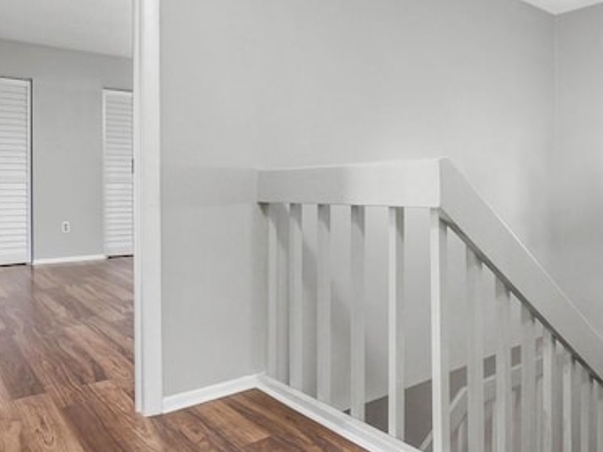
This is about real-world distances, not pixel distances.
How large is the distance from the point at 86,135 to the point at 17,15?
1.53m

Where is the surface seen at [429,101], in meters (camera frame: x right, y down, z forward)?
(0.69, -0.67, 2.69)

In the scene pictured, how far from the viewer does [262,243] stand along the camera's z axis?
208cm

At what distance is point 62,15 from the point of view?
464 centimetres

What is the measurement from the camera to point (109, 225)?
6193 mm

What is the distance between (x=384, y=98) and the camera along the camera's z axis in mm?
2491

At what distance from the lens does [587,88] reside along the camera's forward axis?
3.25 m

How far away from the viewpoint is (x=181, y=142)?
189cm

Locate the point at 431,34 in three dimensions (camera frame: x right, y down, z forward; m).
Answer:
(0.70, -1.03, 2.67)

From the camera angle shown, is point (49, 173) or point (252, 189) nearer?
point (252, 189)

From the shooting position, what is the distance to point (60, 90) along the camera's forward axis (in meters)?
5.81

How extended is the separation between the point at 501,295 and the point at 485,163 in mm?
1711

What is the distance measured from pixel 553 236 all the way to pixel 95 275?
12.6 ft

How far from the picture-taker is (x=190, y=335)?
1933 millimetres

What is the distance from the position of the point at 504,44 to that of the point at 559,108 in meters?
0.73

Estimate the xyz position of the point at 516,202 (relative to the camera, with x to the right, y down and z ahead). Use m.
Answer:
(1.40, -0.15, 3.25)

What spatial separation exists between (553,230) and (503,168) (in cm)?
74

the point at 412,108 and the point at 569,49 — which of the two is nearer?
the point at 412,108

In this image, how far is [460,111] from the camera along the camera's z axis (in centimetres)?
286

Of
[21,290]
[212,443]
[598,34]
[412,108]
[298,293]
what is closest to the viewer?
[212,443]

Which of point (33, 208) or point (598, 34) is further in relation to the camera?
point (33, 208)

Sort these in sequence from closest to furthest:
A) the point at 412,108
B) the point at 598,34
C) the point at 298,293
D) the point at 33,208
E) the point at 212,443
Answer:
the point at 212,443 → the point at 298,293 → the point at 412,108 → the point at 598,34 → the point at 33,208

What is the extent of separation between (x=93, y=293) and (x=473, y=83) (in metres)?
3.04
